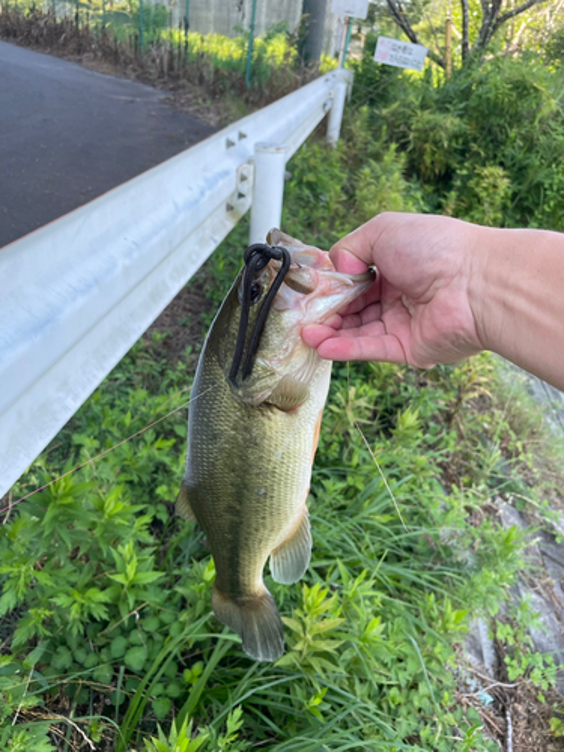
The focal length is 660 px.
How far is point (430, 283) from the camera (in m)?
1.45
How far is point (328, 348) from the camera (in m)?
1.22
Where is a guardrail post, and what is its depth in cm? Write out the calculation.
Pixel: (266, 190)
Endpoints: (262, 241), (271, 143)
Size in pixels = sqrt((271 - 262)**2 + (241 - 143)**2) = 98 px
Physical size ~ 33.0 cm
Depth = focal length * physical size / size in pixels = 660 * 33.0 / 98 = 222.2 cm
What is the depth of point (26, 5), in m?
1.10
